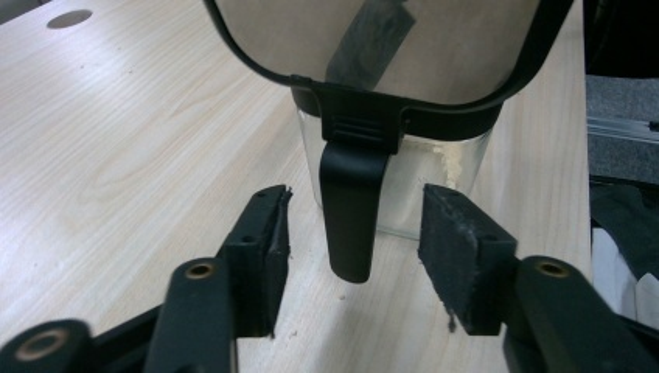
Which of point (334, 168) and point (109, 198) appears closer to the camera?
point (334, 168)

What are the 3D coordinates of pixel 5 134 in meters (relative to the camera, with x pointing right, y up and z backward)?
(-0.237, 0.038, -0.245)

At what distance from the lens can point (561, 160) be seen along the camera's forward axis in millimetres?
184

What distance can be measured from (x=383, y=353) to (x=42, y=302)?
0.158 meters

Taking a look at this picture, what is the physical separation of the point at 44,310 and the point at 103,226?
0.151 feet

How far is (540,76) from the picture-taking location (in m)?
0.233

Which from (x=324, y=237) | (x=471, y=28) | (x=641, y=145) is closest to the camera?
(x=471, y=28)

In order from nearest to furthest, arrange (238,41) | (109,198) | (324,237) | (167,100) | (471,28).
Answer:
1. (471,28)
2. (238,41)
3. (324,237)
4. (109,198)
5. (167,100)

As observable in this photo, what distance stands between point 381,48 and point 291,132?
0.150 metres

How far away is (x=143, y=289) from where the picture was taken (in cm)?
15.7

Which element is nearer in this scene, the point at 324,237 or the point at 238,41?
the point at 238,41

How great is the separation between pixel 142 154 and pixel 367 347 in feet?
0.596

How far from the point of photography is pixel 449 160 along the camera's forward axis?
0.397 feet

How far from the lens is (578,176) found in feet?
0.577

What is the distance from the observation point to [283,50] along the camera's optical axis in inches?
3.24

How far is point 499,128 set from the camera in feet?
0.672

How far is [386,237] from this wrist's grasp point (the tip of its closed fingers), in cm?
5.6

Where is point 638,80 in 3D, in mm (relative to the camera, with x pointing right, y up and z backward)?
(955, 331, -1039)

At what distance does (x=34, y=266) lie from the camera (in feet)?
0.557

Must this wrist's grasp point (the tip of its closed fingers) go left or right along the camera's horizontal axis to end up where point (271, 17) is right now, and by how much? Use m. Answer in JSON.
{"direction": "left", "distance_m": 0.023}

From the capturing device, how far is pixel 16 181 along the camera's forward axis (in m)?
0.212

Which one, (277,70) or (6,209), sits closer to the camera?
(277,70)

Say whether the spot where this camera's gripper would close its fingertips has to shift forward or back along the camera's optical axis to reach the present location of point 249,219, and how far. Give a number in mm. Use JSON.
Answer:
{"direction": "back", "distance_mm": 29}

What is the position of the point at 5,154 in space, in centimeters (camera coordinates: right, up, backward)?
(-22.2, 2.2, -23.0)

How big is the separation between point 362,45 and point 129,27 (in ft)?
1.235

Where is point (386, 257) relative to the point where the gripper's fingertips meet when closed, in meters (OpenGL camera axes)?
(0.017, -0.025, -0.044)

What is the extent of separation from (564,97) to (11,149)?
375mm
